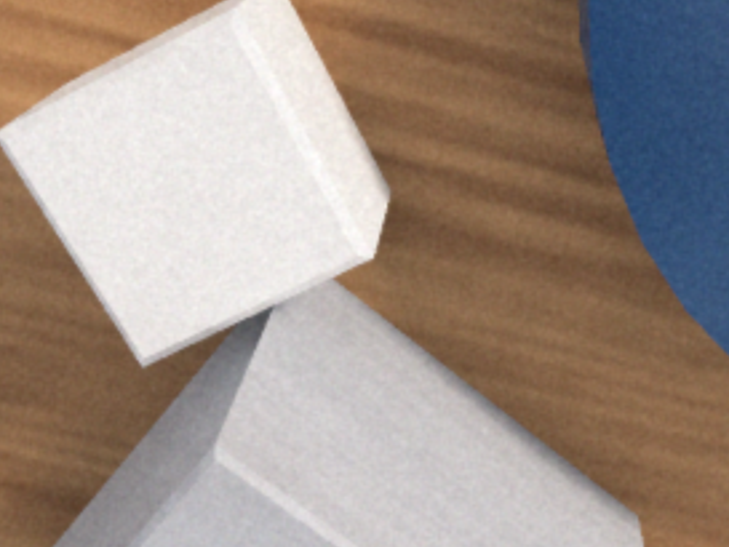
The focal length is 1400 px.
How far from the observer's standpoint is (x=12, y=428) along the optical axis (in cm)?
20.2

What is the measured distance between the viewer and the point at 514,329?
0.190 m

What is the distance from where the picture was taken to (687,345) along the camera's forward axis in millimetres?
189

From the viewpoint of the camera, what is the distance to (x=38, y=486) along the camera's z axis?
0.671ft

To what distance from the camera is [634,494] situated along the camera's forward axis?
0.197 metres

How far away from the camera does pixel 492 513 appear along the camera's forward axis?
0.163 meters

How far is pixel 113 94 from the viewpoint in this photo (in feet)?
0.505

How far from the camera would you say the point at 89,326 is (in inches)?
7.71

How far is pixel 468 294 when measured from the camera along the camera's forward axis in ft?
0.621
